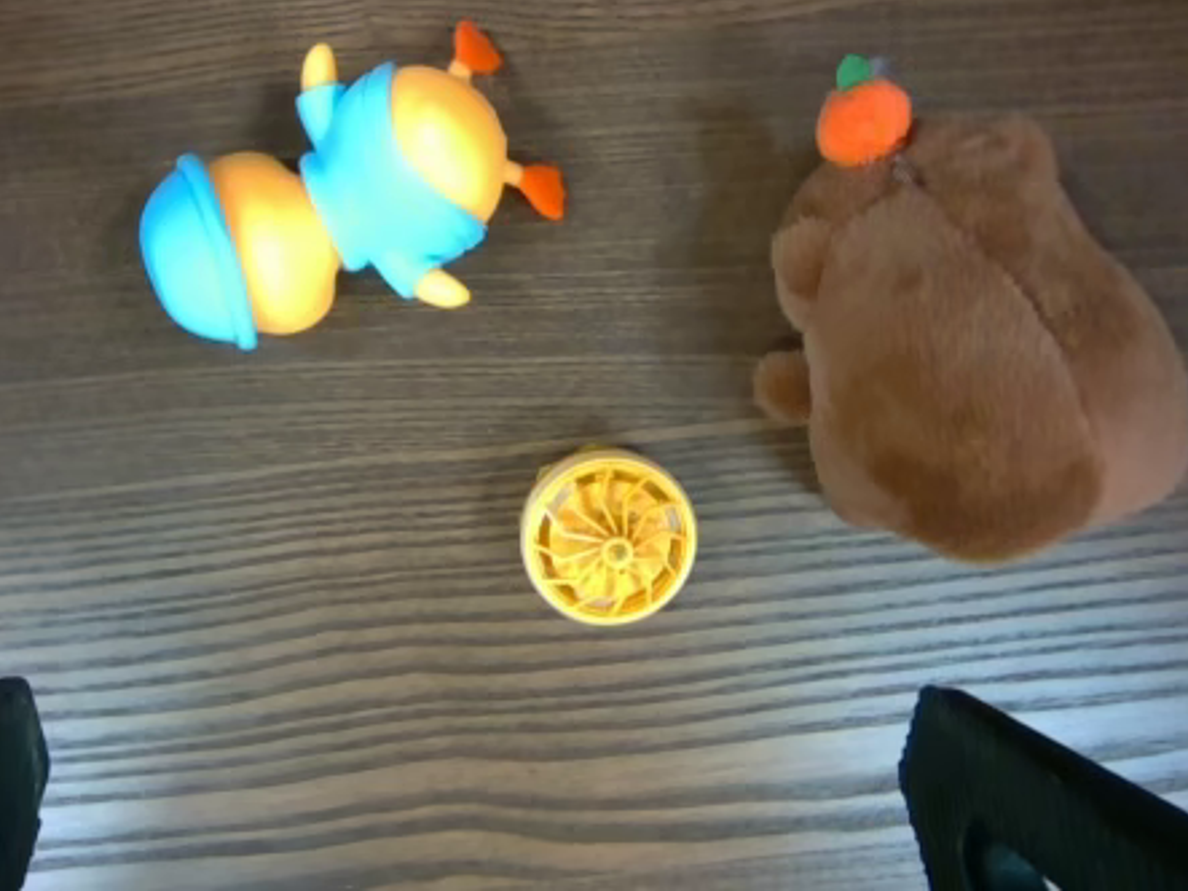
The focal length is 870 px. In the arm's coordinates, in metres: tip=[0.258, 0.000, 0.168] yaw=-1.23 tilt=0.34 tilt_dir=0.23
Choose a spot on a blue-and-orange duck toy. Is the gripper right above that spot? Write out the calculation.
Blue-and-orange duck toy: pixel (384, 205)
Going straight down, the gripper lands at: (462, 463)
Offset right in the picture ≈ -0.020 m
Offset up in the picture ≈ 0.074 m
Picture right, in the arm's axes = (cos(yaw), sin(yaw)) = (cos(-1.23), sin(-1.23)) = (0.334, -0.942)
Picture up, in the arm's axes = (-sin(yaw), cos(yaw)) = (0.942, 0.334)
Move = offset right · picture right + offset up · picture up = -0.020 · (0.334, -0.942) + 0.074 · (0.942, 0.334) = (0.063, 0.044) m
New position = tip + move = (0.258, 0.000) + (0.063, 0.044) = (0.321, 0.044) m
Length of the move = √(0.063² + 0.044²) = 0.077 m
Lined up (within 0.02 m)? 0.077 ≥ 0.02, so no
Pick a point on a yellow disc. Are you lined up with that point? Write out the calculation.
Yellow disc: pixel (610, 519)
Going straight down, the gripper lands at: (462, 463)
Offset right in the picture ≈ 0.042 m
Offset up in the picture ≈ -0.013 m
Picture right, in the arm's axes = (cos(yaw), sin(yaw)) = (cos(-1.23), sin(-1.23)) = (0.334, -0.942)
Picture up, in the arm's axes = (-sin(yaw), cos(yaw)) = (0.942, 0.334)
Move = offset right · picture right + offset up · picture up = 0.042 · (0.334, -0.942) + (-0.013) · (0.942, 0.334) = (0.002, -0.044) m
New position = tip + move = (0.258, 0.000) + (0.002, -0.044) = (0.260, -0.044) m
Length of the move = √(0.002² + (-0.044)²) = 0.044 m
Lined up (within 0.02 m)? 0.044 ≥ 0.02, so no
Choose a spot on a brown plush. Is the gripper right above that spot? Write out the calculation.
Brown plush: pixel (985, 385)
Going straight down, the gripper lands at: (462, 463)
Offset right in the picture ≈ 0.113 m
Offset up in the picture ≈ 0.030 m
Picture right, in the arm's axes = (cos(yaw), sin(yaw)) = (cos(-1.23), sin(-1.23)) = (0.334, -0.942)
Picture up, in the arm's axes = (-sin(yaw), cos(yaw)) = (0.942, 0.334)
Move = offset right · picture right + offset up · picture up = 0.113 · (0.334, -0.942) + 0.030 · (0.942, 0.334) = (0.066, -0.096) m
New position = tip + move = (0.258, 0.000) + (0.066, -0.096) = (0.324, -0.096) m
Length of the move = √(0.066² + (-0.096)²) = 0.116 m
Lined up (within 0.02 m)? 0.116 ≥ 0.02, so no
